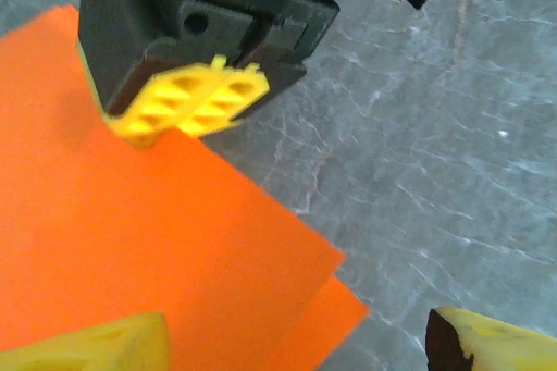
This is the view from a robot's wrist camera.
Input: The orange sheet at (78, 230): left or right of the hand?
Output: left
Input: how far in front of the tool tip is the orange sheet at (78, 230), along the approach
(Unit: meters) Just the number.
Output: 0.06
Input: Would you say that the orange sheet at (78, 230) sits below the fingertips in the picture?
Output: no
